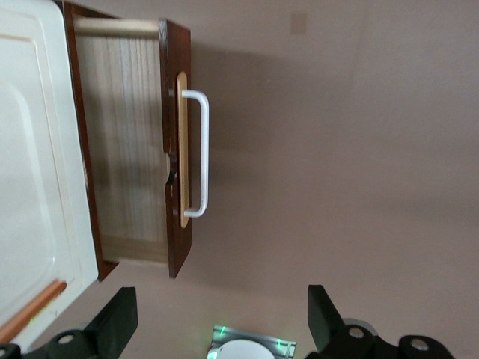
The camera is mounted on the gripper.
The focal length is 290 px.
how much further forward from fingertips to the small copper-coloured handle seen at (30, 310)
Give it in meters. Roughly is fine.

Around 0.11m

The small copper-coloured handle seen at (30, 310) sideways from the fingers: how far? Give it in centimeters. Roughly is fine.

20cm left

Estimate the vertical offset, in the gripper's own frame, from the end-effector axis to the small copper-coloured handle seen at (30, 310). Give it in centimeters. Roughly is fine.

9cm down

